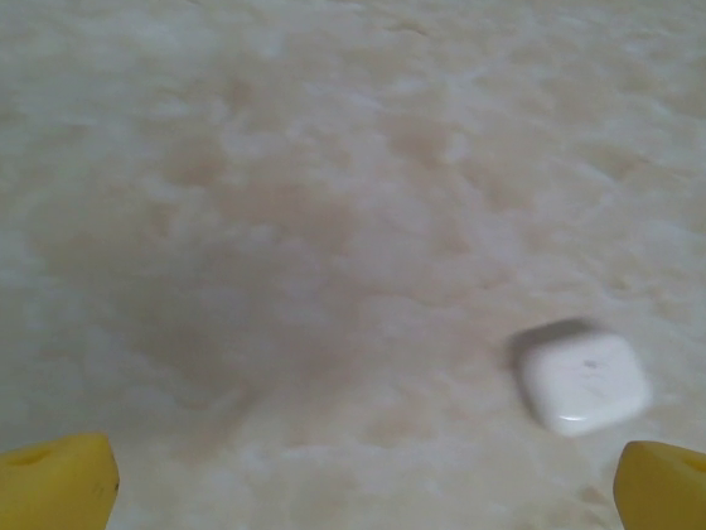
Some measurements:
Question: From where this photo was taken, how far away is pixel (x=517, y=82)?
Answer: 338 mm

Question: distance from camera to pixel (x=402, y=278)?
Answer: 265 mm

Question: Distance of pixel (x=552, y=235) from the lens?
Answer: 287 mm

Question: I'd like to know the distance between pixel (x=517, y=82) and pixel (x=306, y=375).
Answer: 244 mm

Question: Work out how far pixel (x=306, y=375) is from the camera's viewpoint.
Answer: 237 mm

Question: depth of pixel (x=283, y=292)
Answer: 255 mm

